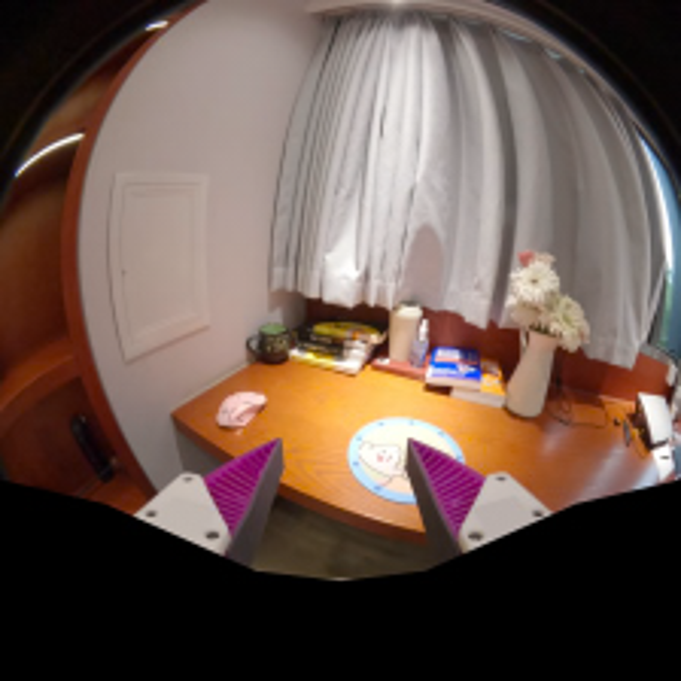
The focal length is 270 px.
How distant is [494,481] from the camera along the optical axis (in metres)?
0.088

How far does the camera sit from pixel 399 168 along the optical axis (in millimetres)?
536

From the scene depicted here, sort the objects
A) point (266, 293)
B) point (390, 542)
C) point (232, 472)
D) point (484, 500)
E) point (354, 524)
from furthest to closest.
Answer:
1. point (390, 542)
2. point (266, 293)
3. point (354, 524)
4. point (232, 472)
5. point (484, 500)

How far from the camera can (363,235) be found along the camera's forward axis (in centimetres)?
60.7

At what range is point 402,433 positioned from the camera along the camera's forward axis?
1.662 feet

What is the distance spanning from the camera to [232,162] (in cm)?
49.7

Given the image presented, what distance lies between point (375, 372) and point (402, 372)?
77 mm

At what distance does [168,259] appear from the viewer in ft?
1.414

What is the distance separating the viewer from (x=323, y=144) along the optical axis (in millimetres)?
599

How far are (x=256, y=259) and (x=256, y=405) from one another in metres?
0.394

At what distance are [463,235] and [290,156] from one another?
560mm

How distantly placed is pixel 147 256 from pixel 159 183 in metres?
0.147

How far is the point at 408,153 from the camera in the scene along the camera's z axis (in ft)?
1.700

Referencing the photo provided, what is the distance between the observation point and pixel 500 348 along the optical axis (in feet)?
2.404

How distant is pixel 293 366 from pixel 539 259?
0.705 metres

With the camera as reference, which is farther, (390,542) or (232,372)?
(390,542)

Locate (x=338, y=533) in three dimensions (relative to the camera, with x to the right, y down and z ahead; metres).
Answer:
(-0.010, 0.863, 0.950)

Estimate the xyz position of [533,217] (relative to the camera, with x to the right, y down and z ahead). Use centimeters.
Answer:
(48.4, -30.8, 47.9)

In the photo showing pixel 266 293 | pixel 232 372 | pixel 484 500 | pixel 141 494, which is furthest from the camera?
pixel 266 293

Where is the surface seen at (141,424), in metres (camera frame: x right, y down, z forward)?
(-0.424, 0.179, 0.420)

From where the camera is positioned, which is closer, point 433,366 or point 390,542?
point 433,366

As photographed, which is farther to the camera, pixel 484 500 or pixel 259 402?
pixel 259 402

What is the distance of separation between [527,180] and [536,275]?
275 mm
